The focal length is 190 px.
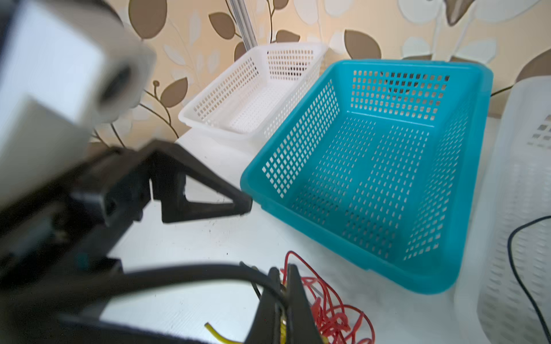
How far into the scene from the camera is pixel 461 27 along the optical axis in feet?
1.117

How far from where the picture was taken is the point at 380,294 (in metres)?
0.251

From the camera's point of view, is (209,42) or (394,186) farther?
(209,42)

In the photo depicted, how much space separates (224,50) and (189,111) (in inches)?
12.88

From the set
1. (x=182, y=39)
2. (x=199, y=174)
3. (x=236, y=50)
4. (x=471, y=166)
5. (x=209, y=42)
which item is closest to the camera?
(x=199, y=174)

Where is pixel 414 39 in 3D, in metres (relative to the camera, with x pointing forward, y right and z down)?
(0.396, 0.270, -0.245)

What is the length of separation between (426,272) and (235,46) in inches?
31.23

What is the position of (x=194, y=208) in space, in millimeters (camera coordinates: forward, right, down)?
(168, -77, 34)

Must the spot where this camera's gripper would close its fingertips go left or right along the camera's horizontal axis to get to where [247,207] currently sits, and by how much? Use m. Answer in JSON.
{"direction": "left", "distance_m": 0.028}

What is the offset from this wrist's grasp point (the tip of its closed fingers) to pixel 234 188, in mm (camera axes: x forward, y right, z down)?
(62, -38, -34)

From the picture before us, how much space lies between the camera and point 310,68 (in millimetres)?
438

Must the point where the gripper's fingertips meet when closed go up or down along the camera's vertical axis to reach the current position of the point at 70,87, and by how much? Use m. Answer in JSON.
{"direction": "up", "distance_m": 0.073}

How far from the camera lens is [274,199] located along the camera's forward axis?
0.343m

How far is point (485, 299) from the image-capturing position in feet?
0.717

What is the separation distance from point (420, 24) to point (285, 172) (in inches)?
14.75

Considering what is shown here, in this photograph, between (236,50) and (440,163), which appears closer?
(440,163)

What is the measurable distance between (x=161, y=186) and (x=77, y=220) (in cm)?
5.5

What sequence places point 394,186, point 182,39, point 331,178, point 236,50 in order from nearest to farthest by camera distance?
point 394,186 < point 331,178 < point 182,39 < point 236,50

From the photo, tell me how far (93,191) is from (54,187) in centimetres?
1.5

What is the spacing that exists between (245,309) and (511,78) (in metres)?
0.573

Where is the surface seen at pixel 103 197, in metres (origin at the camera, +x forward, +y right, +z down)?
(0.096, -0.089, 0.014)

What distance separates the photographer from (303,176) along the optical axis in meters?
0.387

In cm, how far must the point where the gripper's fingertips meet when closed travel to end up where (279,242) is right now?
24.3

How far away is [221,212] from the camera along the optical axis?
0.164 metres

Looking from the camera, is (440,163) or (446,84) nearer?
(440,163)

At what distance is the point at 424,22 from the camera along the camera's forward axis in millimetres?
370

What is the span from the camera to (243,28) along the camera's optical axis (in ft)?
2.252
